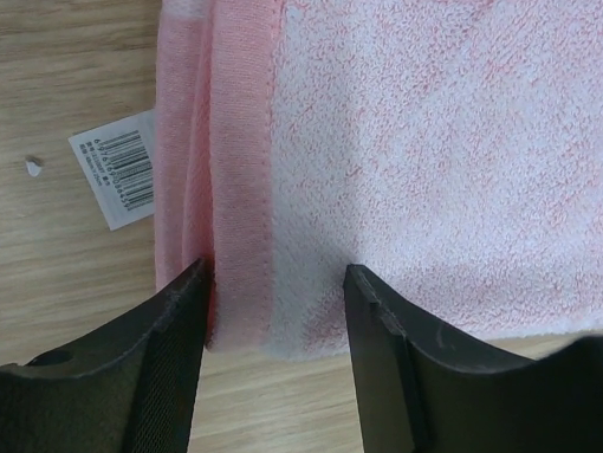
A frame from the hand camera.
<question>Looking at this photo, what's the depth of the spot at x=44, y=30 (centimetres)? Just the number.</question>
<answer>12.2</answer>
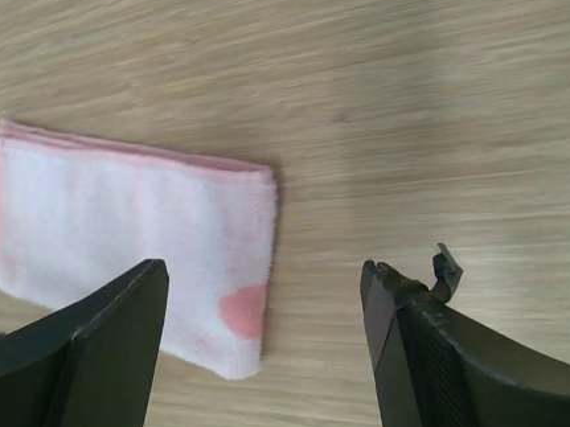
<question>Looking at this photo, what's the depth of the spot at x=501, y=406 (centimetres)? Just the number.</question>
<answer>6.3</answer>
